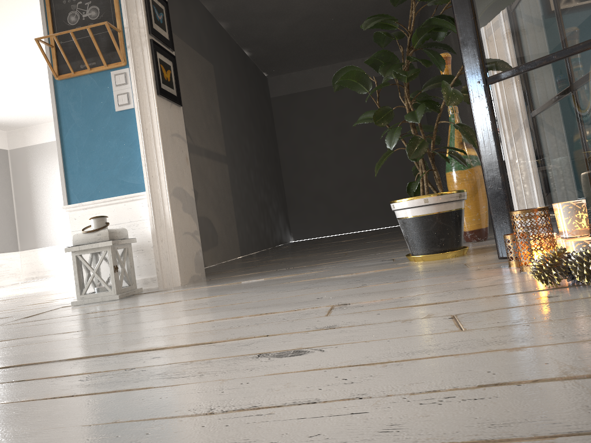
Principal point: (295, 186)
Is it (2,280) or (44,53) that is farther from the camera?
(2,280)

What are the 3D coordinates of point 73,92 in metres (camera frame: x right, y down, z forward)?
(-1.42, -0.60, 3.26)

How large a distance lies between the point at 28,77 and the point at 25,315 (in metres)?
5.87

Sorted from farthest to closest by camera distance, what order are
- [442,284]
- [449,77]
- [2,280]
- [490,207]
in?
[2,280], [449,77], [490,207], [442,284]

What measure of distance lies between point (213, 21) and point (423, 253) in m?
4.91

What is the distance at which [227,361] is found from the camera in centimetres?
101

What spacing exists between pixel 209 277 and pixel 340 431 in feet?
9.29

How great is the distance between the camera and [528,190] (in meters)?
1.77

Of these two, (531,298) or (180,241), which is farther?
(180,241)

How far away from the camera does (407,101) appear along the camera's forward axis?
96.7 inches

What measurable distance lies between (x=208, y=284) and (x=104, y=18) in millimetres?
1808

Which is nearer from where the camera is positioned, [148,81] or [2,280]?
[148,81]

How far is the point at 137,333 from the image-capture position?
5.01 ft

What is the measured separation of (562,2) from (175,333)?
5.14 ft

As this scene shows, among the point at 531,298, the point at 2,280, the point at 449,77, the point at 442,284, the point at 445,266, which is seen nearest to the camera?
the point at 531,298

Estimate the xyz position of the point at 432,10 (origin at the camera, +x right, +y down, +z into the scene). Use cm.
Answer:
(164, -211, 609)

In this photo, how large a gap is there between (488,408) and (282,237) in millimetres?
7694

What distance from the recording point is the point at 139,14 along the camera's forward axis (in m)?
3.18

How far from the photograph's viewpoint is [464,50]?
6.30 ft

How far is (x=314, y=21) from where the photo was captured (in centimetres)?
704

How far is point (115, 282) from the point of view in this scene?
9.18 feet

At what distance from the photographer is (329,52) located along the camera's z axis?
8407 millimetres

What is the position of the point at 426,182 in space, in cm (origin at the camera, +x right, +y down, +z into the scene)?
(62, -2, 240)
